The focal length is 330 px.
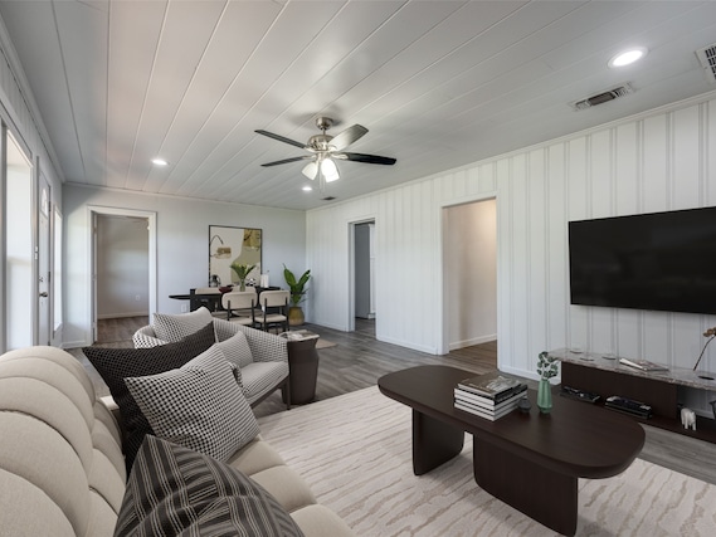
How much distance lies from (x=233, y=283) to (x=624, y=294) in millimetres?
5803

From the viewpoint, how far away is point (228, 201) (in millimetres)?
6187

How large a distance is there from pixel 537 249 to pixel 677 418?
1.71 m

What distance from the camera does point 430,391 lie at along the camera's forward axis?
1.95 m

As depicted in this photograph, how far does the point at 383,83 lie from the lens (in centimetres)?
227

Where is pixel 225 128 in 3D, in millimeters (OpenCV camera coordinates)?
(-1195, -1258, 2944)

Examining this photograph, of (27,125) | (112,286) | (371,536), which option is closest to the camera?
(371,536)

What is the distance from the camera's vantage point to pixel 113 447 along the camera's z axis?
1015 millimetres

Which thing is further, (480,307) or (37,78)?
(480,307)

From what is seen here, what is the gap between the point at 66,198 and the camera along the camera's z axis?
191 inches

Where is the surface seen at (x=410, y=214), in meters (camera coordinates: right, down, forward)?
(0.77, -0.80, 4.91)

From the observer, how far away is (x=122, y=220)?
7.64 m

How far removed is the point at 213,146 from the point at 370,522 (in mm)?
3440

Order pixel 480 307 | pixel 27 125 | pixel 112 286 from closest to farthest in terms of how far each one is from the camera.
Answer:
pixel 27 125, pixel 480 307, pixel 112 286

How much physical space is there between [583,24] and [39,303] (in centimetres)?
460

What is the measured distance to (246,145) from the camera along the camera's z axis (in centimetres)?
334

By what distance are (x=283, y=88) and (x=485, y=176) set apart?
2615 millimetres

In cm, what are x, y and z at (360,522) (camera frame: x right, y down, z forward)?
(1, 120, 156)

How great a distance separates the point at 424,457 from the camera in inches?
75.8

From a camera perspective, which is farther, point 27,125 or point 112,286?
point 112,286

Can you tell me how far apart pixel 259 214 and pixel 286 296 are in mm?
2640

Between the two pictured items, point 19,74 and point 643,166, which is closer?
point 19,74

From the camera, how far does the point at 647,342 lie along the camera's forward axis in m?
2.83
